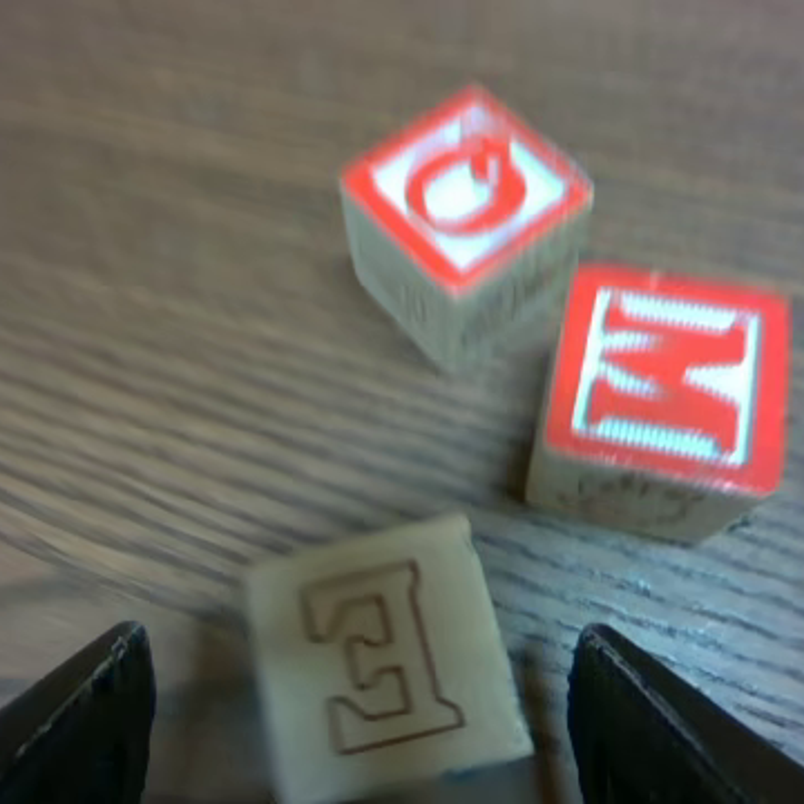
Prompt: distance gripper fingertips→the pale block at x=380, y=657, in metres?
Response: 0.007 m.

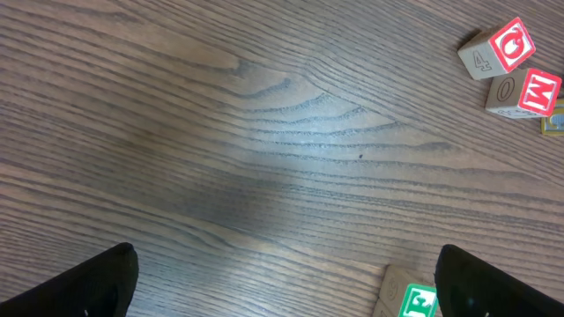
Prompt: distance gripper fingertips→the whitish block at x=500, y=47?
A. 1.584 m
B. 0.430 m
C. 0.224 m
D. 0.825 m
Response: C

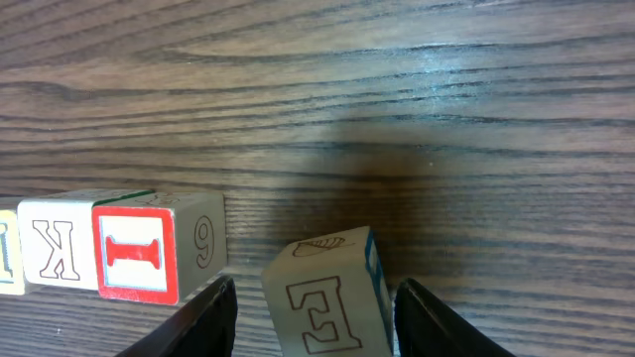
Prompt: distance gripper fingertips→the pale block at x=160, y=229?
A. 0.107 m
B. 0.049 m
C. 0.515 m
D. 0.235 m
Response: B

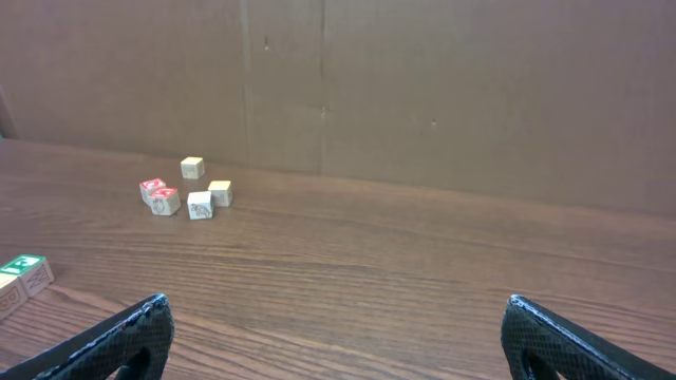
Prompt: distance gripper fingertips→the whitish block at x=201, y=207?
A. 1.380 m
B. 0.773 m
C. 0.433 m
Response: C

